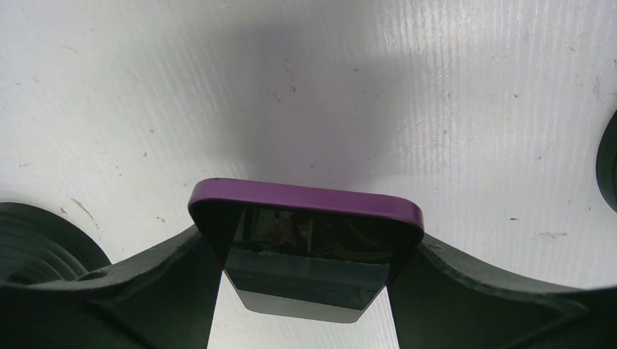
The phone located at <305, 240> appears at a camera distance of 4.0 inches.
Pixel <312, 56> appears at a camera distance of 5.8 inches.
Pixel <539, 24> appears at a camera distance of 5.1 inches.
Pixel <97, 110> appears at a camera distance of 6.9 inches.
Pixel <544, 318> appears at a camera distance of 1.9 inches.
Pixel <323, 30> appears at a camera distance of 5.6 inches.
